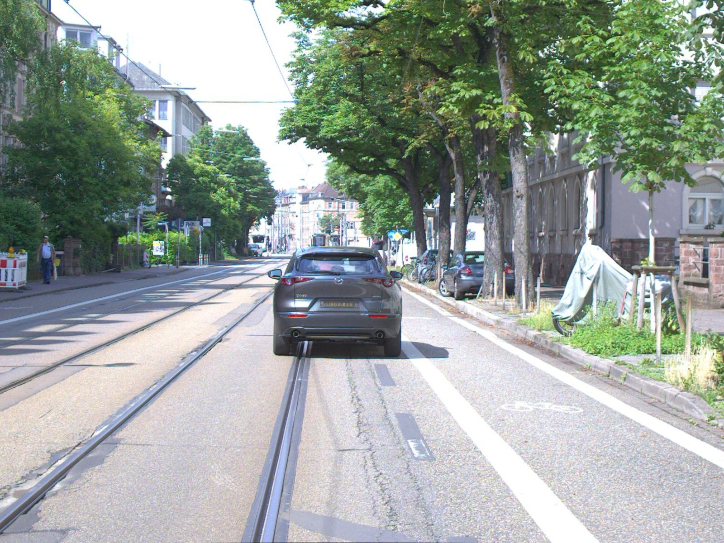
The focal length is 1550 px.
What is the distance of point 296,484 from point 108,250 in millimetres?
68353

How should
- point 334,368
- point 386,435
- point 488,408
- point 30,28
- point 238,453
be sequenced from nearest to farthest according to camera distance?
point 238,453, point 386,435, point 488,408, point 334,368, point 30,28

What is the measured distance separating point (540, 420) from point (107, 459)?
15.8ft

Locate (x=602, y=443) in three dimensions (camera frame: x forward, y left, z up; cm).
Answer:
(1270, -197, -139)

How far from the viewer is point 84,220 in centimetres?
7567

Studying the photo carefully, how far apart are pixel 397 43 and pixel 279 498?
36.2m

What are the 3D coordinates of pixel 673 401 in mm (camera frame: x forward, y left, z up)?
(16544, -3306, -1371)

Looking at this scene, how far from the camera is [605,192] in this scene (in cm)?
5101

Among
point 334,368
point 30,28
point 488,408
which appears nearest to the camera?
point 488,408

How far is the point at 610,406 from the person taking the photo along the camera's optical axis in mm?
15933

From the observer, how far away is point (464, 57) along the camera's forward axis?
132 feet

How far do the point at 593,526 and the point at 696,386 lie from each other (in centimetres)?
780

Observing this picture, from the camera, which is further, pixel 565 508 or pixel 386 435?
pixel 386 435

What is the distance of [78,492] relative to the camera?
9581 mm

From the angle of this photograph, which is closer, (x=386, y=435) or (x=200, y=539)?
(x=200, y=539)

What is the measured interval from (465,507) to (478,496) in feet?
1.40

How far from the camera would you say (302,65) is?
5828 centimetres

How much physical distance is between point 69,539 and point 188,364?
11.9m

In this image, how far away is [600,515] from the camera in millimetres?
9146

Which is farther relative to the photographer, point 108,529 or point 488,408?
point 488,408

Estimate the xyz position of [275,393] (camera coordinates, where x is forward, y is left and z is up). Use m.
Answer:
(16.13, 0.90, -1.26)

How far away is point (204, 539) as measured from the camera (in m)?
8.06

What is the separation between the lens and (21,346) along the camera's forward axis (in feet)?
76.2
